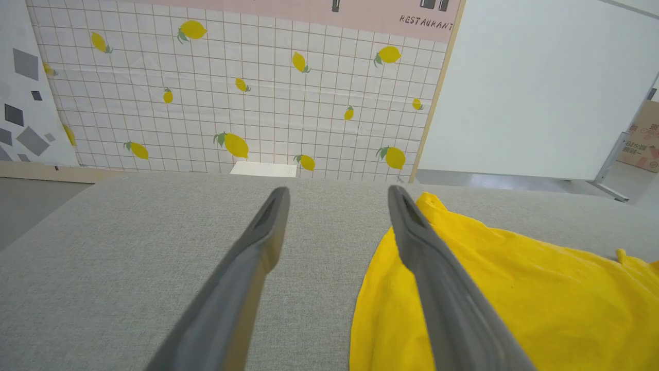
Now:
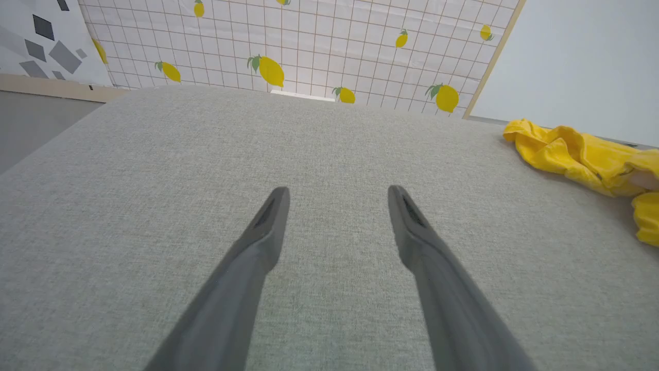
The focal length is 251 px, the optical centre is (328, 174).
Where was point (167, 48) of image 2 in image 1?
[136, 130]
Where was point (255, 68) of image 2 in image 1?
[221, 143]
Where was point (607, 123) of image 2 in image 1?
[538, 164]
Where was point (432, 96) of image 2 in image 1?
[382, 156]
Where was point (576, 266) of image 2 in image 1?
hidden
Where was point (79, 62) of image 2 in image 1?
[47, 145]
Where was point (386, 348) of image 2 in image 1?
out of view
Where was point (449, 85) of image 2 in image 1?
[394, 147]
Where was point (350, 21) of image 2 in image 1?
[303, 101]
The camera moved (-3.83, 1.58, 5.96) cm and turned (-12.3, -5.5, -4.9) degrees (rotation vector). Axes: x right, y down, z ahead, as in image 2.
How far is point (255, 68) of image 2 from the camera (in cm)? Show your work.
Same point in image 1: (221, 143)
Lens distortion: small
With the camera's turn undone = (221, 143) rotated by (12.3, 5.5, 4.9) degrees = (249, 80)
Parallax in y = 80 - 68 = 12 px
Pixels from centre = 80 - 174 = -94 px
Depth = (focal length · move down - pixels from centre · move ahead) / parallax = (251 · 1.58 - (-94) · 5.96) / 12 = (396.58 - (-560.24)) / 12 = 956.82 / 12 = 79.7 cm
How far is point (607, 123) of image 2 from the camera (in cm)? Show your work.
Same point in image 1: (538, 164)
Lens distortion: too large to triangulate
Depth by eye ≈ 103.0 cm
